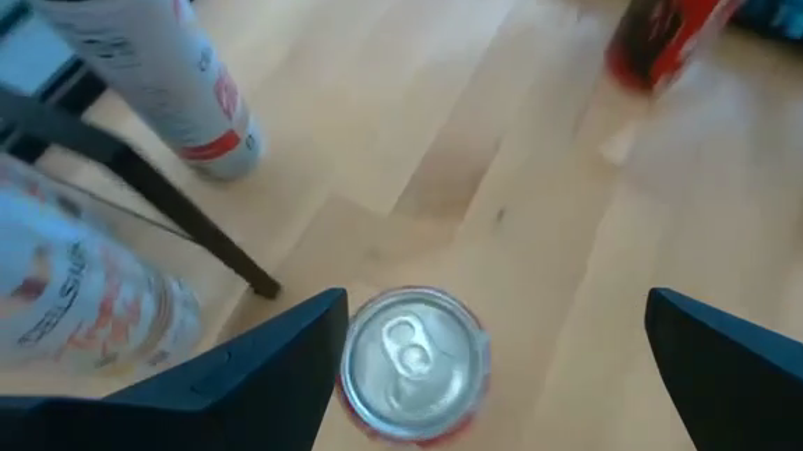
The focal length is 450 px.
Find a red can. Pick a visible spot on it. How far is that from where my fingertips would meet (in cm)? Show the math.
Where the fingertips would meet: at (492, 307), depth ~ 11.0 cm
Red can: at (412, 359), depth ~ 16.9 cm
Ahead = object depth - fingertip depth = 16.9 - 11.0 = 5.9 cm
Right of the fingertips ~ -2.4 cm
Down from the fingertips ~ 3.0 cm
Straight-line distance = sqrt(ahead**2 + right**2 + down**2) = sqrt(5.9**2 + (-2.4)**2 + 3.0**2) = 7.0 cm
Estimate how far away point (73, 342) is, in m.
0.158
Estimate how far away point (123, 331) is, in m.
0.179
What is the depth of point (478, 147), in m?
0.348
